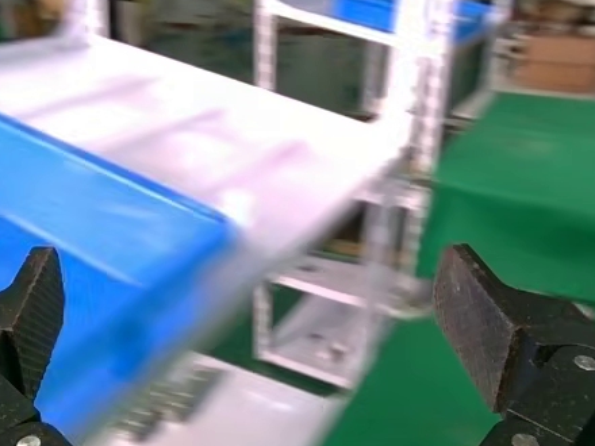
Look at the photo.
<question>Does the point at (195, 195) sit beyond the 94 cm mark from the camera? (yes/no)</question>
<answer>no</answer>
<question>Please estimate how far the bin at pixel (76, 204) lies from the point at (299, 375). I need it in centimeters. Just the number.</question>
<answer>181</answer>
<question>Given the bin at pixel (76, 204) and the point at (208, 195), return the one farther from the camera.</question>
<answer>point at (208, 195)</answer>
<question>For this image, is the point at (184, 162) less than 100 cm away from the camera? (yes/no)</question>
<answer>yes</answer>
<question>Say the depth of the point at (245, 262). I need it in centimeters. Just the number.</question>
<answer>41</answer>
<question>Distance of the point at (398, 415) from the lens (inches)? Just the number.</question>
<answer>27</answer>
